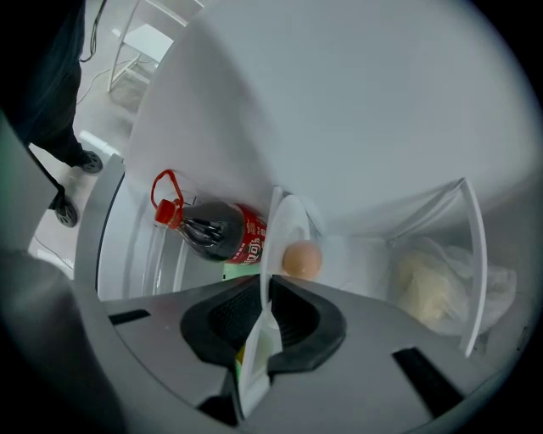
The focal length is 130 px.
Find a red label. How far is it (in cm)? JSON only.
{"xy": [249, 252], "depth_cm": 20.3}
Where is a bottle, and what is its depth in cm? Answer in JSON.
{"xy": [219, 230], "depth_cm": 16.7}
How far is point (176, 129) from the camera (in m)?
0.081
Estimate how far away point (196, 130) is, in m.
0.084
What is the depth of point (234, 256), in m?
0.187
